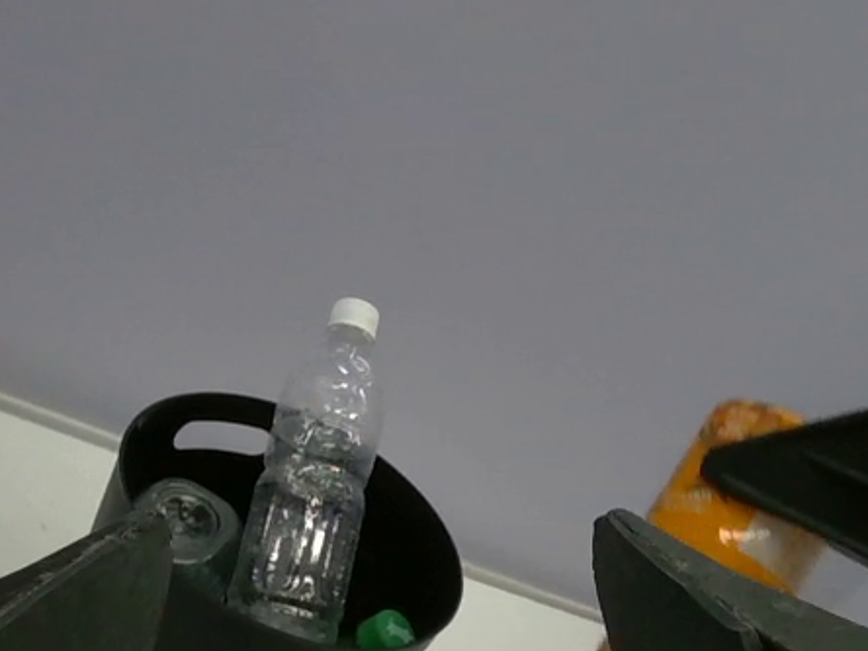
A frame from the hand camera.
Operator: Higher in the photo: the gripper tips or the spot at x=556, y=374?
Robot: the spot at x=556, y=374
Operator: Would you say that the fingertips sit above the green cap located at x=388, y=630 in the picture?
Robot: yes
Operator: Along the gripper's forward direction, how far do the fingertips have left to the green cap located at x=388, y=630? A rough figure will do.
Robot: 0.10 m
